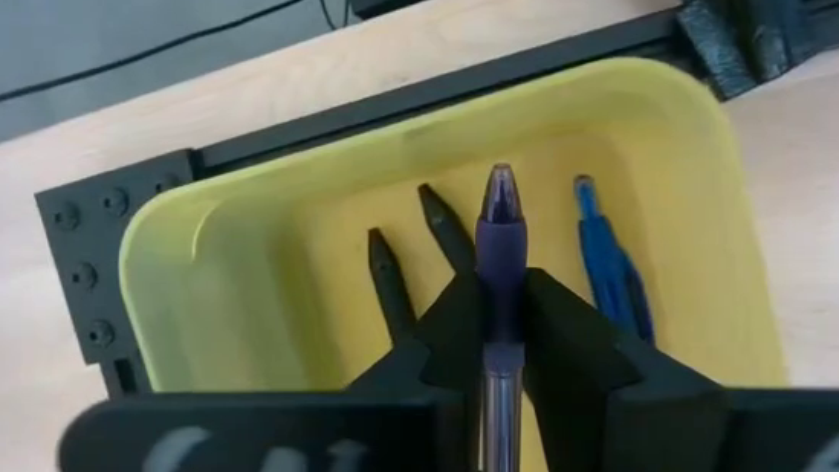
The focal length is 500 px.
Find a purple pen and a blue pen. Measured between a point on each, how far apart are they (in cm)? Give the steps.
Purple pen: at (502, 229), depth: about 9.4 cm
Blue pen: at (613, 277), depth: about 14.4 cm
Gap in the image plane: about 4.1 cm
Depth gap = 14.4 - 9.4 = 5.0 cm
Distance = sqrt(gap in the image plane^2 + depth gap^2) = sqrt(4.1^2 + 5.0^2) = 6.5 cm
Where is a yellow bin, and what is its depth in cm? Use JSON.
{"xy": [254, 309], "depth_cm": 14.4}
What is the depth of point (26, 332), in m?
0.20
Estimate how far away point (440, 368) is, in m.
0.06
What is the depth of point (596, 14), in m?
0.14
